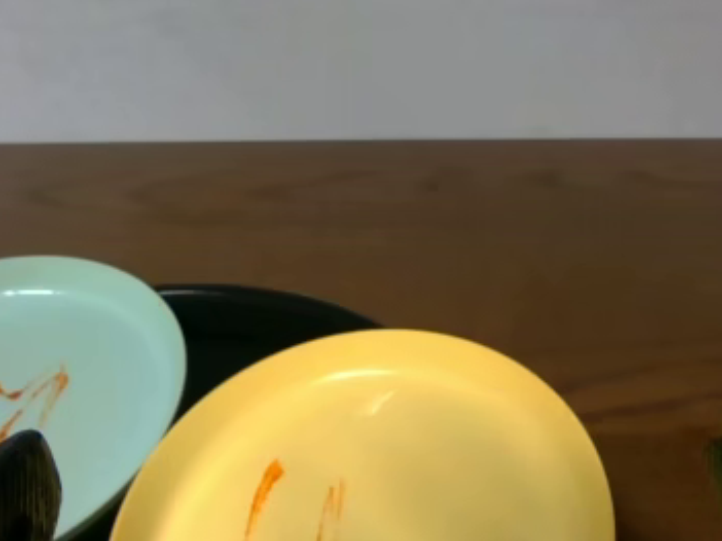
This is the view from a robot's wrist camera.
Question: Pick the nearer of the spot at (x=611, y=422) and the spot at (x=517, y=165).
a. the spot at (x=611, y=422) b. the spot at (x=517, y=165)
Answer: a. the spot at (x=611, y=422)

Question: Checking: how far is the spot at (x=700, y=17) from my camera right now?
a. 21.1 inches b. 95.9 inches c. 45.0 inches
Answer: a. 21.1 inches

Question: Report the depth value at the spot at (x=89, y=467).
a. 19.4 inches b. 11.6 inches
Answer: b. 11.6 inches

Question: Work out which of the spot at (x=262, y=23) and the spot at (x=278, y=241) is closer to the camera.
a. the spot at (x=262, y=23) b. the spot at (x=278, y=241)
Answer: b. the spot at (x=278, y=241)

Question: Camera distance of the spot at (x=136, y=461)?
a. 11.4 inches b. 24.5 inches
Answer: a. 11.4 inches

